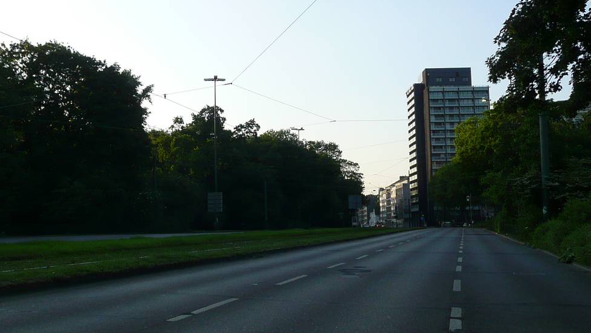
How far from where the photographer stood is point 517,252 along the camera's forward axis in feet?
93.7

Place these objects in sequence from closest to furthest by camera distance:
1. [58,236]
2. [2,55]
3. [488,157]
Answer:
[58,236] < [2,55] < [488,157]

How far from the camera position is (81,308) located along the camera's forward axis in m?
9.89

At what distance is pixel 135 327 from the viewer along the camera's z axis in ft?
27.3

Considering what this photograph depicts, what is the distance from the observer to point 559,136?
56634mm

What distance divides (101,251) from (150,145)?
125 ft

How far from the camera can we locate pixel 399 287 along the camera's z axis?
1394cm

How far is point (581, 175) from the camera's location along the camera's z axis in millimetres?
34421

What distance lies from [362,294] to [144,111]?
1987 inches

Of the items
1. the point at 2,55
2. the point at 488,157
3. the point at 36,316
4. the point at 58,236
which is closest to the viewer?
the point at 36,316

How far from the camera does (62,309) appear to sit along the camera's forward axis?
9.69 metres

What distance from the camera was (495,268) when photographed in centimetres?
1947

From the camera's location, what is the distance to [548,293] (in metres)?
13.3

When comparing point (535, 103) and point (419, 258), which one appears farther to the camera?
point (419, 258)

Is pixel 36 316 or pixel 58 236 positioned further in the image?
pixel 58 236

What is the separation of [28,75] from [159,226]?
1841 centimetres

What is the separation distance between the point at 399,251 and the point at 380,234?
1416 inches

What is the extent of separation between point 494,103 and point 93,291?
11.9 m

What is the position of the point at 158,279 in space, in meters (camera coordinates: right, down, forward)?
(-3.17, 2.62, 14.78)

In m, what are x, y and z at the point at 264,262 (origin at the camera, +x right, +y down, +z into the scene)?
(-1.04, 3.12, 21.32)

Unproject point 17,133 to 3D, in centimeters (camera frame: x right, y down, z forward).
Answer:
(-2365, -279, 5232)

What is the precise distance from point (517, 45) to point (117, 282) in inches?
404

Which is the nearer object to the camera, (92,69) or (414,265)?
(414,265)
